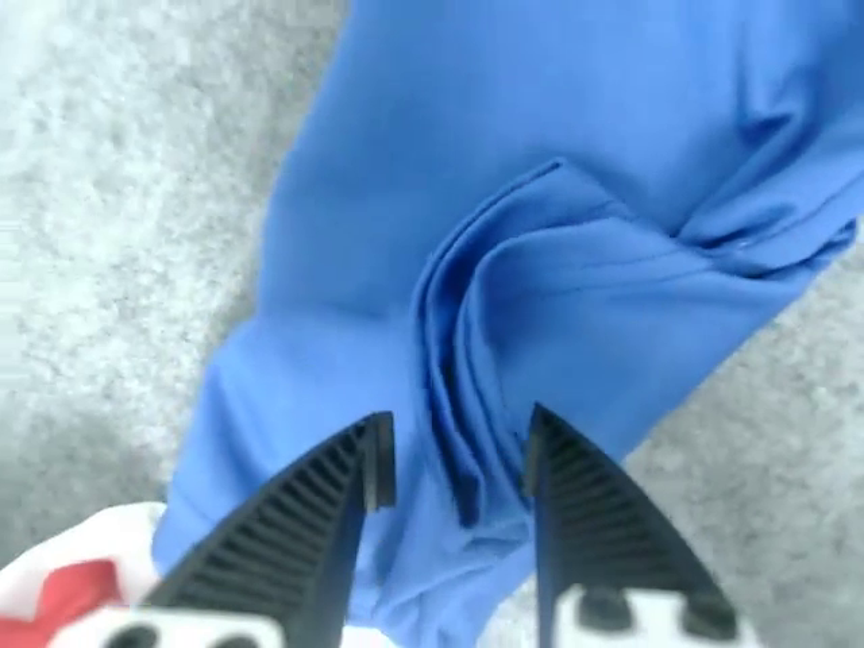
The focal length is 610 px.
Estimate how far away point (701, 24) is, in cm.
15.0
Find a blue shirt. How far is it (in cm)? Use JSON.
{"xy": [540, 203], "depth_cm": 15.0}
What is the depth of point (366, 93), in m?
0.16
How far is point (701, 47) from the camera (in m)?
0.15
